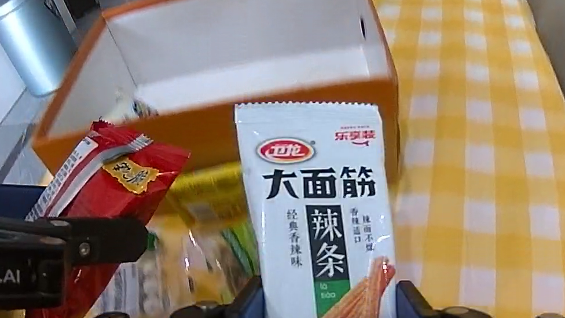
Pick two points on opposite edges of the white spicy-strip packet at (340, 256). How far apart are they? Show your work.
True size ≈ 4.4 cm
Edge pixels: (261, 265), (393, 251)
Size in the image = √((393 - 261)² + (265 - 251)²) = 133 px
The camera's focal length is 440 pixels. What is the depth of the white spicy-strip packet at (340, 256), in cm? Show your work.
Distance = focal length · true size / size in the image = 440 · 4.4 / 133 = 14.6 cm
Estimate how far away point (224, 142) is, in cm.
30.7
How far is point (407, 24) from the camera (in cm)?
51.9
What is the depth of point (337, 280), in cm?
13.7
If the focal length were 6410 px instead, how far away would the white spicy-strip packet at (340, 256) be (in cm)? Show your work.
Distance = focal length · true size / size in the image = 6410 · 4.4 / 133 = 212.1 cm
